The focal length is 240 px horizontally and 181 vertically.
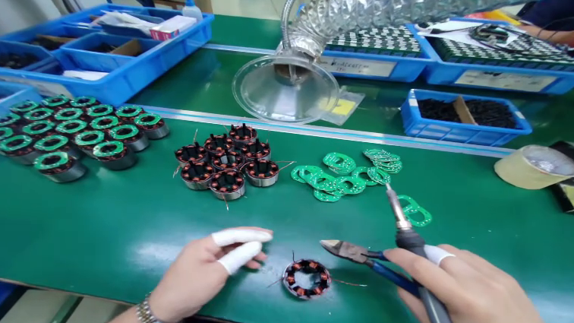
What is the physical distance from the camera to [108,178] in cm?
37.5

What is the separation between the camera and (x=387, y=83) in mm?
681

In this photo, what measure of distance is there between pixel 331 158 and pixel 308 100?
7.20 inches

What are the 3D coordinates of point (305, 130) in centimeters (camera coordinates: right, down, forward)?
(3.5, -8.1, 49.3)

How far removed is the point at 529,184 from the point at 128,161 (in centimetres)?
66.4

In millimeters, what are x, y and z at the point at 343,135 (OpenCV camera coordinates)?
(112, -68, 490)

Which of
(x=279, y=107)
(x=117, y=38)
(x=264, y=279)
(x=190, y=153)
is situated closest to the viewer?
(x=264, y=279)

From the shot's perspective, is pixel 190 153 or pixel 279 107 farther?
pixel 279 107

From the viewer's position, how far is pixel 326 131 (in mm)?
495

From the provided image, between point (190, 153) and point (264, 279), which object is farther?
point (190, 153)

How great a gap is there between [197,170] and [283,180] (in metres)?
0.136

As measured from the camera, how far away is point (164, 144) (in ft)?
1.454

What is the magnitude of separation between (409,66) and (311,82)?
12.72 inches

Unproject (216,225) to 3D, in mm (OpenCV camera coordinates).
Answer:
(-99, 118, 319)

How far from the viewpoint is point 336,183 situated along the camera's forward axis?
37.7 centimetres

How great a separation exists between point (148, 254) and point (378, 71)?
2.337 ft

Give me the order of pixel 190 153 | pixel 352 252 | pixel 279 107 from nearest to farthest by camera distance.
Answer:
pixel 352 252
pixel 190 153
pixel 279 107

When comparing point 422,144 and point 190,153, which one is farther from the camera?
point 422,144

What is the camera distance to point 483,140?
19.69 inches

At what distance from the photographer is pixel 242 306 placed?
246mm

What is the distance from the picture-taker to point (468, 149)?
0.478 meters

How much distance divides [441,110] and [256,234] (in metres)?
0.504

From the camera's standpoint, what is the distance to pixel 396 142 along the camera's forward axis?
0.477 m
